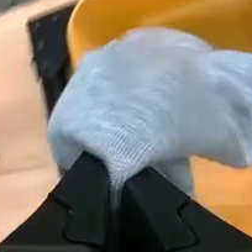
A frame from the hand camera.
Judging from the image, how far is the spot at column 202, row 186 from the spot at column 79, row 224? Use inches. Answer: The distance from the spot at column 202, row 186 to the spot at column 79, row 224 is 11.4 in.
State how much farther from the camera the spot at column 13, row 103 is than the spot at column 88, row 39. Use inches. Answer: Compared with the spot at column 88, row 39, the spot at column 13, row 103 is farther from the lens by 3.9 in.
Let me check the distance from the spot at column 16, row 83 to the spot at column 13, row 103. Use inches. Answer: The distance of the spot at column 16, row 83 from the spot at column 13, row 103 is about 0.8 in.
